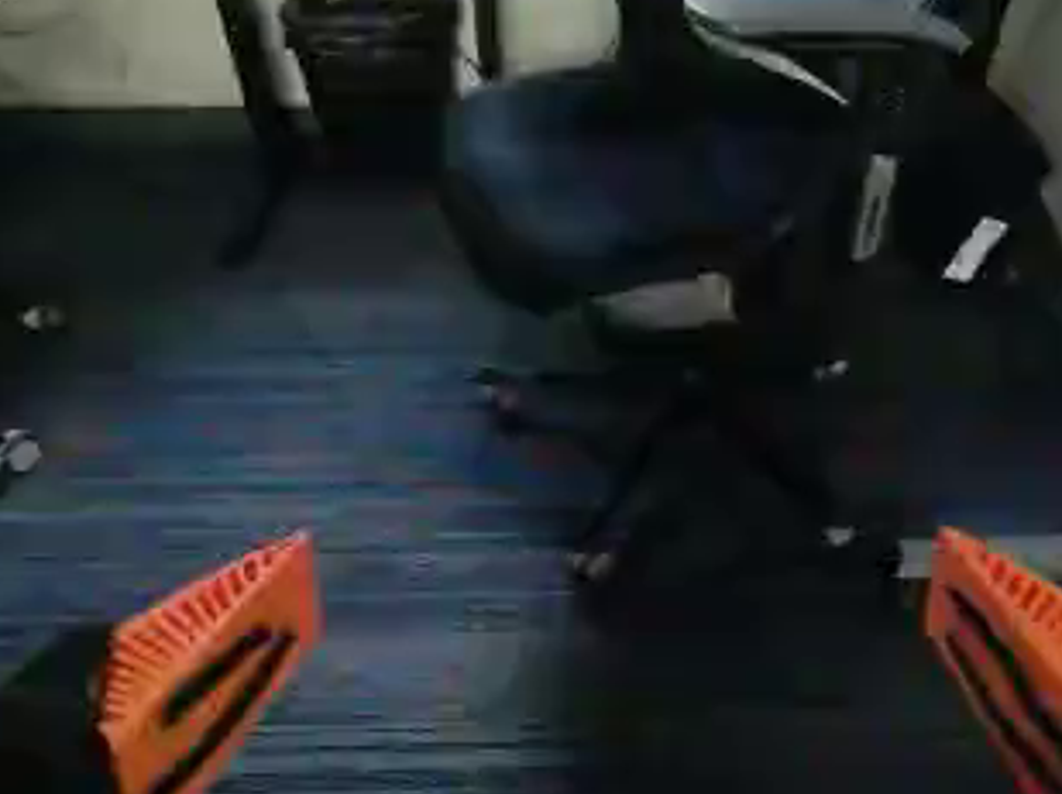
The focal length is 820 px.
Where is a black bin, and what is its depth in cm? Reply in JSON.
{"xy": [379, 63], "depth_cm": 179.9}
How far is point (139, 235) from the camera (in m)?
1.788
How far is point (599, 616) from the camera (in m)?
1.099
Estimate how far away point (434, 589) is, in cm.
113.1
